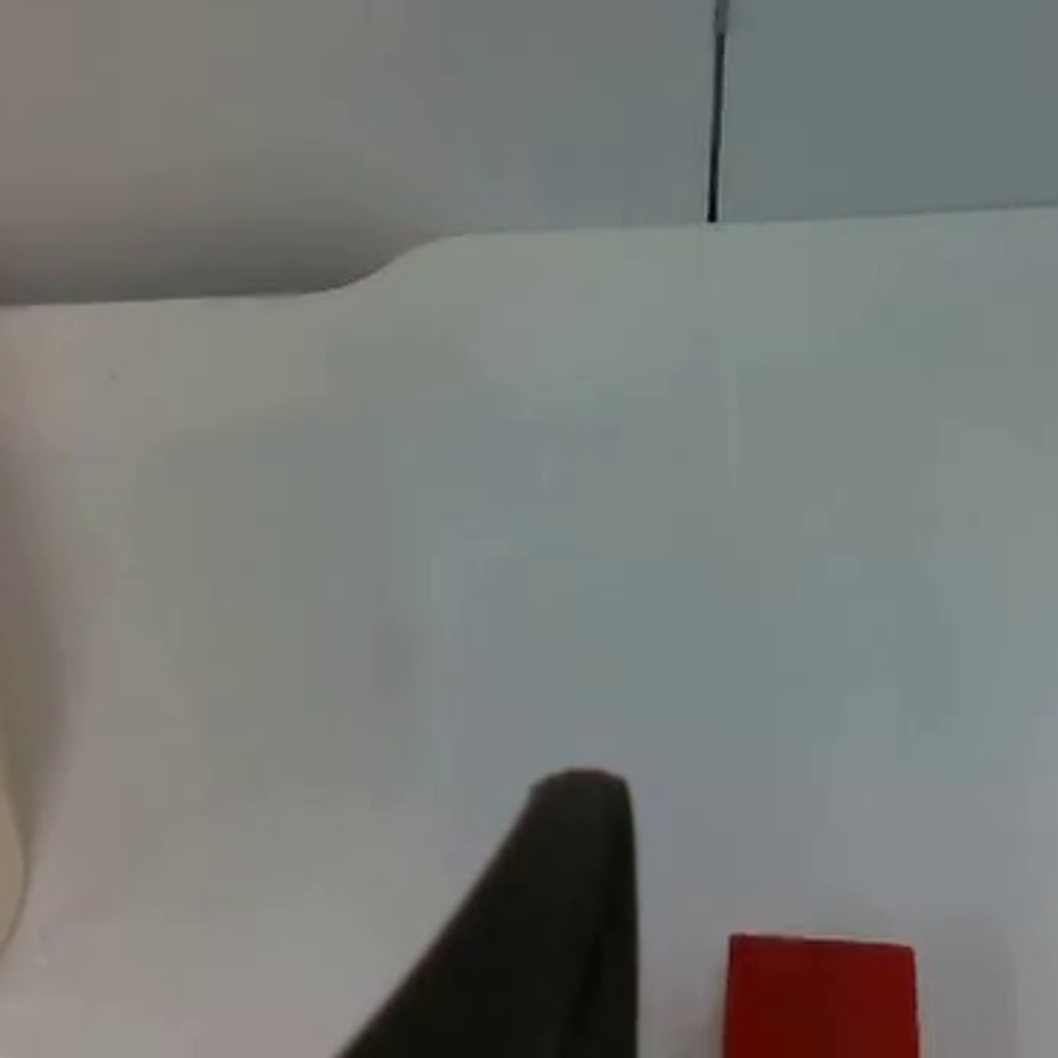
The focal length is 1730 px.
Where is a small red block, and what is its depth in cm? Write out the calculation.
Pixel: (819, 1005)
Endpoints: (725, 995), (916, 995)
Size in the image = 916 - 725 = 191 px
Actual size ≈ 4.9 cm
Depth = focal length * actual size / size in the image = 1730 * 4.9 / 191 = 44.4 cm
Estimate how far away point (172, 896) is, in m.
0.501
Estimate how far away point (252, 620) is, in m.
0.565
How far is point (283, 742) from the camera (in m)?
0.535
